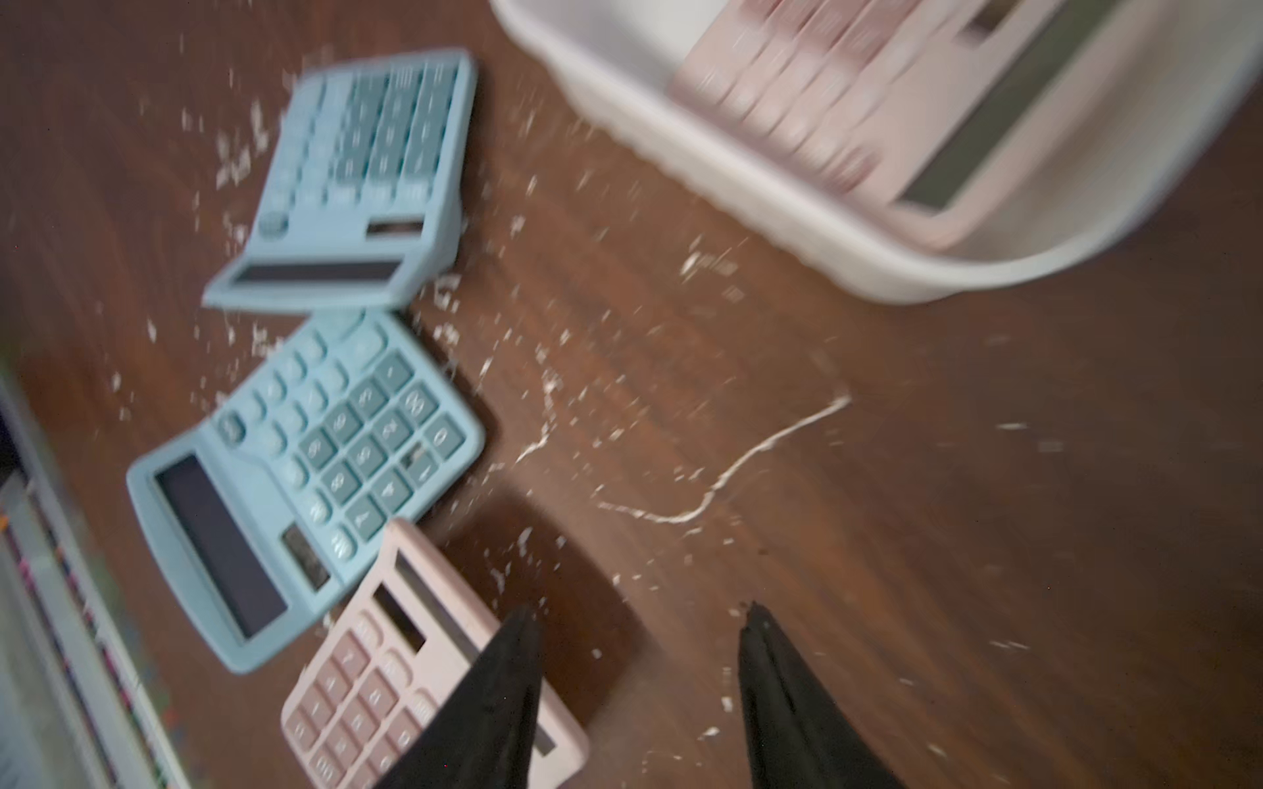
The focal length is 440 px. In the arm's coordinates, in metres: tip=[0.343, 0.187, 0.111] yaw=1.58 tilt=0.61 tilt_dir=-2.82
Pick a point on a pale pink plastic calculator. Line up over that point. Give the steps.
Pale pink plastic calculator: pixel (414, 628)
Where the gripper would land: (687, 532)
Error right in the image ≈ -0.116 m
Error up in the image ≈ -0.039 m
Image right, in the arm's axes = (cos(yaw), sin(yaw)) = (cos(1.58), sin(1.58)) = (-0.009, 1.000)
Image up, in the arm's axes = (-sin(yaw), cos(yaw)) = (-1.000, -0.009)
Move = error right × image right + error up × image up = -0.116 × (-0.009, 1.000) + (-0.039) × (-1.000, -0.009) = (0.040, -0.116) m
Goal = tip + move = (0.343, 0.187) + (0.040, -0.116) = (0.383, 0.071) m
Length of the move = √(0.040² + (-0.116)²) = 0.123 m
Lined up before moving (within 0.02 m)? 0.123 ≥ 0.02, so no
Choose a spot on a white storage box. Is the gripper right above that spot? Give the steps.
White storage box: pixel (875, 264)
Where the gripper would land: (687, 532)
Error right in the image ≈ 0.064 m
Error up in the image ≈ 0.089 m
Image right, in the arm's axes = (cos(yaw), sin(yaw)) = (cos(1.58), sin(1.58)) = (-0.009, 1.000)
Image up, in the arm's axes = (-sin(yaw), cos(yaw)) = (-1.000, -0.009)
Move = error right × image right + error up × image up = 0.064 × (-0.009, 1.000) + 0.089 × (-1.000, -0.009) = (-0.090, 0.063) m
Goal = tip + move = (0.343, 0.187) + (-0.090, 0.063) = (0.253, 0.250) m
Length of the move = √((-0.090)² + 0.063²) = 0.110 m
Lined up (within 0.02 m)? 0.110 ≥ 0.02, so no
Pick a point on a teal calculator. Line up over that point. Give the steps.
Teal calculator: pixel (344, 436)
Where the gripper would land: (687, 532)
Error right in the image ≈ -0.169 m
Error up in the image ≈ 0.038 m
Image right, in the arm's axes = (cos(yaw), sin(yaw)) = (cos(1.58), sin(1.58)) = (-0.009, 1.000)
Image up, in the arm's axes = (-sin(yaw), cos(yaw)) = (-1.000, -0.009)
Move = error right × image right + error up × image up = -0.169 × (-0.009, 1.000) + 0.038 × (-1.000, -0.009) = (-0.036, -0.169) m
Goal = tip + move = (0.343, 0.187) + (-0.036, -0.169) = (0.307, 0.018) m
Length of the move = √((-0.036)² + (-0.169)²) = 0.173 m
Lined up before moving (within 0.02 m)? 0.173 ≥ 0.02, so no
